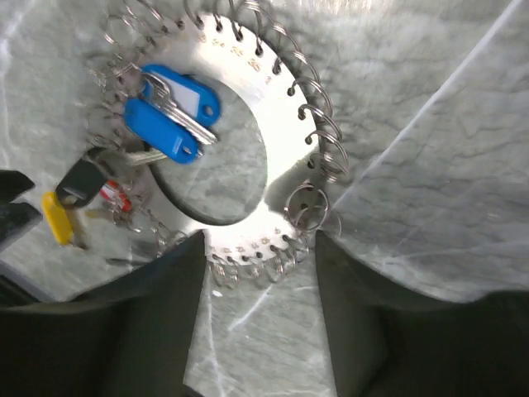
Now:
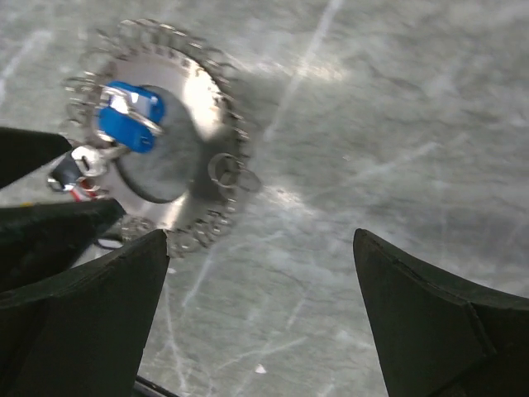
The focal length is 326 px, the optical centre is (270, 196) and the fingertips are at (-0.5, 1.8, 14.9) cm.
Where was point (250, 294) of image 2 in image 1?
[313, 338]
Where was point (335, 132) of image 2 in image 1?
[482, 181]
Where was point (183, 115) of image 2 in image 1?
[246, 119]
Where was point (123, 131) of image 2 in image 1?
[159, 134]
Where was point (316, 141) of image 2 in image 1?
[446, 186]
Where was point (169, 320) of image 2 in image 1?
[211, 339]
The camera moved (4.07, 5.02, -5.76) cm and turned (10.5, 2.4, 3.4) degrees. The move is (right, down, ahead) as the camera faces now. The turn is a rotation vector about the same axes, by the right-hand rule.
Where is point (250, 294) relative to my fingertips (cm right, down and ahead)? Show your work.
Same point in image 1: (313, 338)
Lens distortion: small
With the camera's turn undone = (313, 338) rotated by (-10.5, -2.4, -3.4) degrees = (314, 412)
Parallax in y = 412 − 294 = 118 px
Pixels from centre = 412 − 196 = 216 px
Depth = (focal length × move down − pixels from centre × move ahead) ÷ parallax = (326 × 5.02 − 216 × (-5.76)) ÷ 118 = (1636.52 − (-1244.16)) ÷ 118 = 2880.68 ÷ 118 = 24.4 cm
Right of the camera = (x − centre x) × depth ÷ focal length = (250 − 270) × 24.4 ÷ 326 = -1.5 cm
Down from the camera = (y − centre y) × depth ÷ focal length = (294 − 196) × 24.4 ÷ 326 = 7.3 cm
Offset = (right, down, depth) − fingertips = (-1.5, 7.3, 24.4) − (-0.5, 1.8, 14.9) = (-1.0, 5.5, 9.5) cm
Between the fingers? no
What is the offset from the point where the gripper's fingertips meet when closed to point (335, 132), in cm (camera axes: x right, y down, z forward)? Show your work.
Same point in image 1: (482, 181)
Lens distortion: small
With the camera's turn undone = (482, 181) rotated by (-10.5, -2.4, -3.4) degrees = (465, 229)
Parallax in x = 465 − 335 = 130 px
Pixels from centre = 465 − 270 = 195 px
Depth = (focal length × move right − pixels from centre × move ahead) ÷ parallax = (326 × 4.07 − 195 × (-5.76)) ÷ 130 = (1326.82 − (-1123.2)) ÷ 130 = 2450.02 ÷ 130 = 18.8 cm
Right of the camera = (x − centre x) × depth ÷ focal length = (335 − 270) × 18.8 ÷ 326 = 3.7 cm
Down from the camera = (y − centre y) × depth ÷ focal length = (132 − 196) × 18.8 ÷ 326 = -3.7 cm
Offset = (right, down, depth) − fingertips = (3.7, -3.7, 18.8) − (-0.5, 1.8, 14.9) = (4.2, -5.5, 3.9) cm
Between the fingers? no
